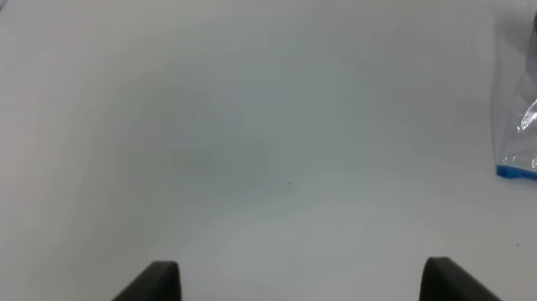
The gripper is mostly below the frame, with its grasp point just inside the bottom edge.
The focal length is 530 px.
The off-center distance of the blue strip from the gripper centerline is 174 mm to the right.
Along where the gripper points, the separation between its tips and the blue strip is 297 mm.
